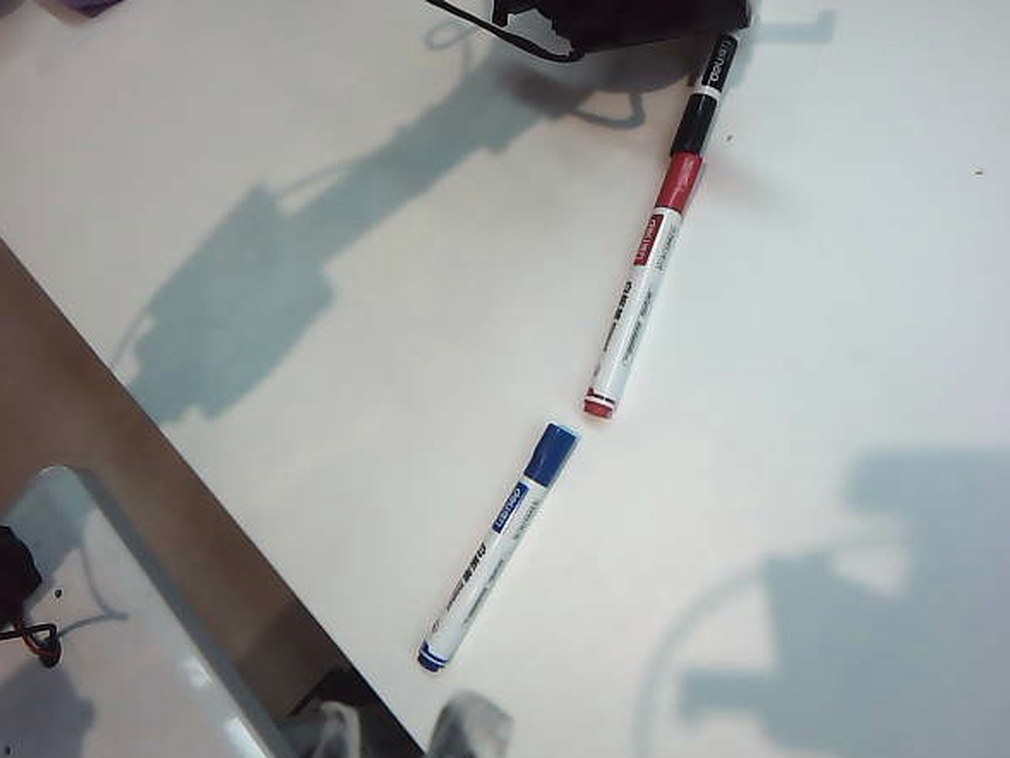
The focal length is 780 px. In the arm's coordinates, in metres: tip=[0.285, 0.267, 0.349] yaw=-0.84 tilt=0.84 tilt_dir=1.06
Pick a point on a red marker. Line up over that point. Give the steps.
Red marker: at (661, 230)
Where the gripper would land: (675, 629)
Error right in the image ~ 0.002 m
Error up in the image ~ 0.201 m
Image right, in the arm's axes = (cos(yaw), sin(yaw)) = (cos(-0.84), sin(-0.84)) = (0.667, -0.745)
Image up, in the arm's axes = (-sin(yaw), cos(yaw)) = (0.745, 0.667)
Move = error right * image right + error up * image up = 0.002 * (0.667, -0.745) + 0.201 * (0.745, 0.667) = (0.151, 0.133) m
Goal = tip + move = (0.285, 0.267) + (0.151, 0.133) = (0.436, 0.400) m
Distance to move = sqrt(0.151**2 + 0.133**2) = 0.201 m
Lined up before the move (within 0.02 m)? 0.201 >= 0.02, so no
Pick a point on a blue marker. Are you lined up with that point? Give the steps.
Blue marker: at (558, 441)
Where the gripper would land: (675, 629)
Error right in the image ~ -0.053 m
Error up in the image ~ 0.092 m
Image right, in the arm's axes = (cos(yaw), sin(yaw)) = (cos(-0.84), sin(-0.84)) = (0.667, -0.745)
Image up, in the arm's axes = (-sin(yaw), cos(yaw)) = (0.745, 0.667)
Move = error right * image right + error up * image up = -0.053 * (0.667, -0.745) + 0.092 * (0.745, 0.667) = (0.033, 0.101) m
Goal = tip + move = (0.285, 0.267) + (0.033, 0.101) = (0.318, 0.368) m
Distance to move = sqrt(0.033**2 + 0.101**2) = 0.106 m
Lined up (within 0.02 m)? 0.106 >= 0.02, so no
